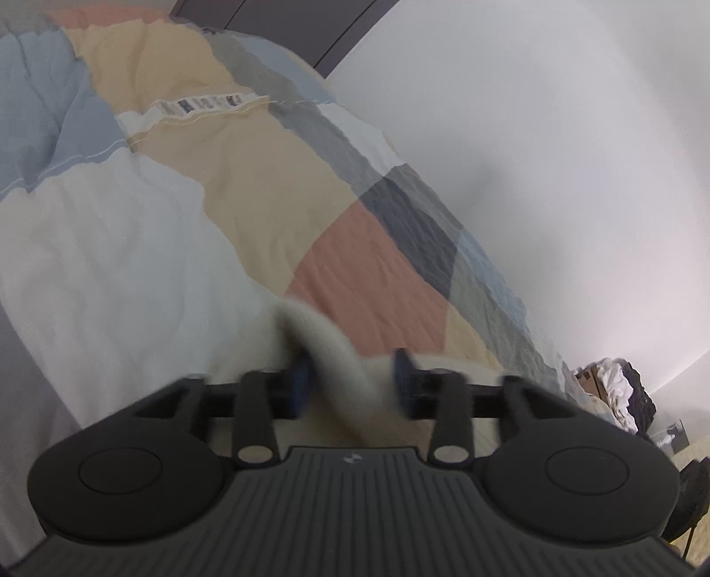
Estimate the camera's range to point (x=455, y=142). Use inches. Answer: Approx. 40.5 inches.
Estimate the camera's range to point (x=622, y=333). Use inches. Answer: Approx. 43.9 inches.
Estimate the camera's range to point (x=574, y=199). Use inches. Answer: Approx. 38.3 inches.
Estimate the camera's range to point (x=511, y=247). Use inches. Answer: Approx. 44.5 inches.
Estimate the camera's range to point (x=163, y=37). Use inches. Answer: Approx. 12.3 inches.
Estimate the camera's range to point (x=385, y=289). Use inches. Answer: Approx. 13.5 inches.
